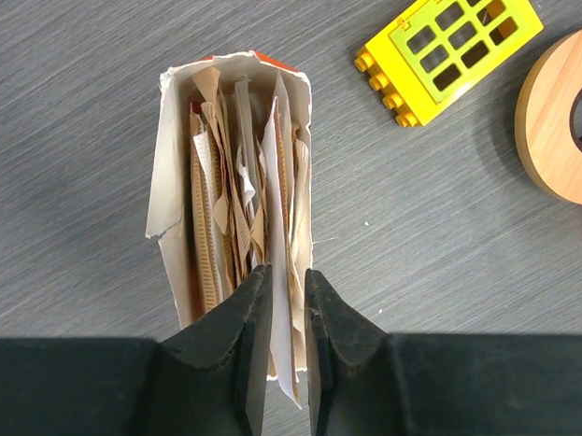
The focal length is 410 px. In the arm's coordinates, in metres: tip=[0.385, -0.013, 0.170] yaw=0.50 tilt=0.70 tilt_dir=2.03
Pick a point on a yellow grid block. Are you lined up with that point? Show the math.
Yellow grid block: at (448, 41)
Spot straight below the gripper: (285, 269)
Error right in the picture ≈ 0.103 m
Error up in the picture ≈ 0.114 m
Picture right, in the arm's axes = (cos(yaw), sin(yaw)) = (cos(0.50), sin(0.50)) = (0.878, 0.479)
Picture up, in the arm's axes = (-sin(yaw), cos(yaw)) = (-0.479, 0.878)
Move = error right × picture right + error up × picture up = 0.103 × (0.878, 0.479) + 0.114 × (-0.479, 0.878) = (0.036, 0.149) m
New position = tip + move = (0.385, -0.013) + (0.036, 0.149) = (0.421, 0.136) m
Distance to move = √(0.036² + 0.149²) = 0.153 m
Lined up (within 0.02 m)? 0.153 ≥ 0.02, so no
